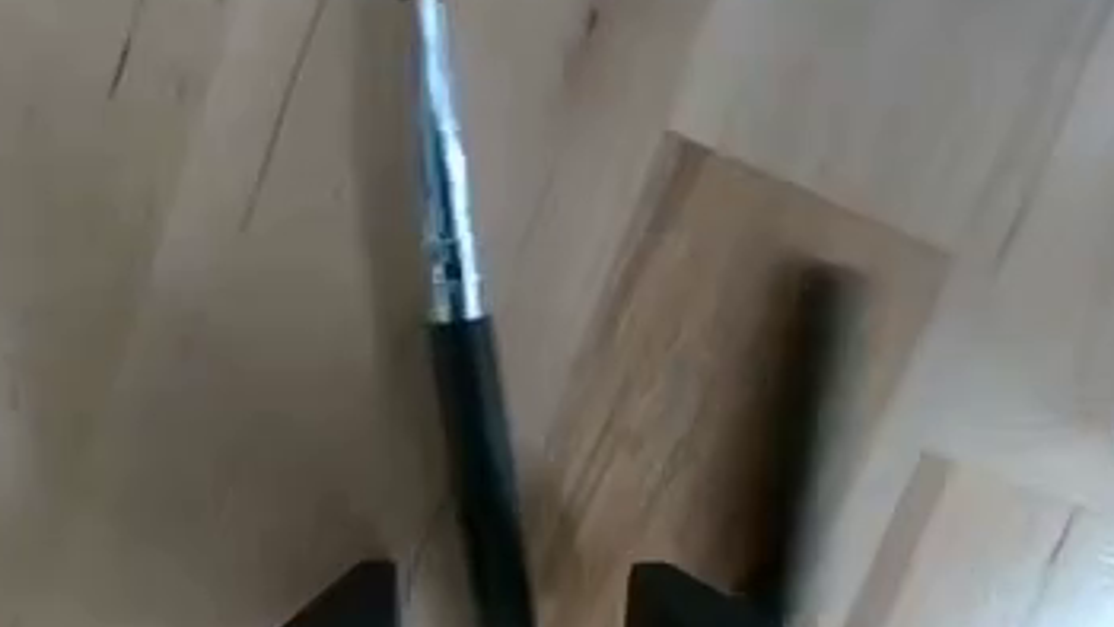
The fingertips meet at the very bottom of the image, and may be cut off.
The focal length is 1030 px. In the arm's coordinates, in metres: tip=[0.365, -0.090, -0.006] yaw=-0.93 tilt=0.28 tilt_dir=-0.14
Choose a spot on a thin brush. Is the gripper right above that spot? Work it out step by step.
Thin brush: pixel (459, 393)
Spot straight below the gripper: (527, 599)
Gap right in the picture ≈ -0.007 m
Gap up in the picture ≈ 0.023 m
Picture right, in the arm's axes = (cos(yaw), sin(yaw)) = (cos(-0.93), sin(-0.93)) = (0.598, -0.802)
Picture up, in the arm's axes = (-sin(yaw), cos(yaw)) = (0.802, 0.598)
Move = gap right × picture right + gap up × picture up = -0.007 × (0.598, -0.802) + 0.023 × (0.802, 0.598) = (0.014, 0.019) m
New position = tip + move = (0.365, -0.090) + (0.014, 0.019) = (0.379, -0.071) m
Length of the move = √(0.014² + 0.019²) = 0.024 m
Lined up (within 0.02 m)? 0.024 ≥ 0.02, so no
